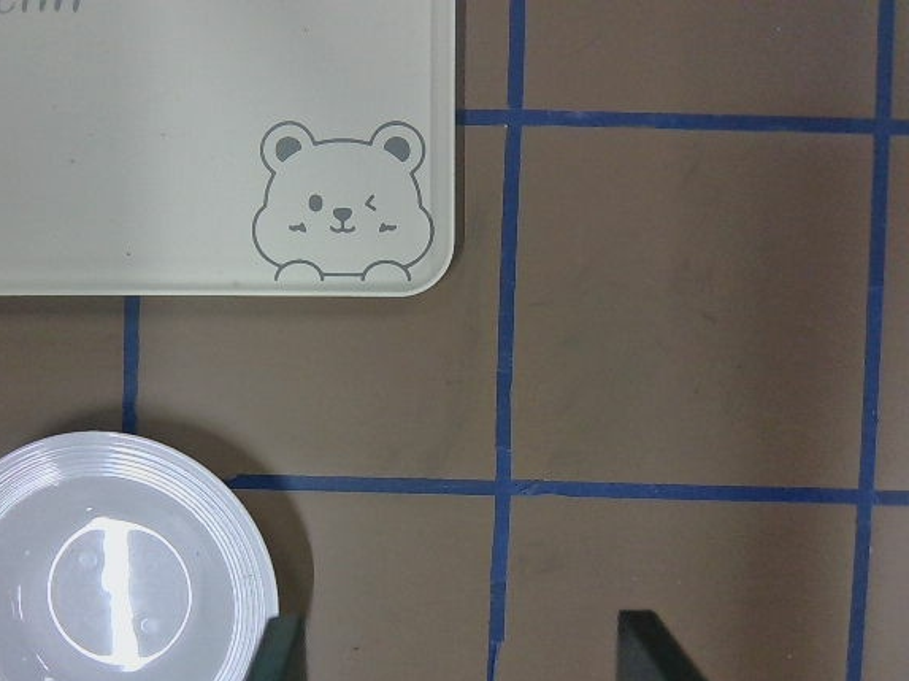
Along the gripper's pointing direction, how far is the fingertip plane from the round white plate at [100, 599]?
309 mm
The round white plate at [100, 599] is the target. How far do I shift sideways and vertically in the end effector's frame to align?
211 mm left, 119 mm down
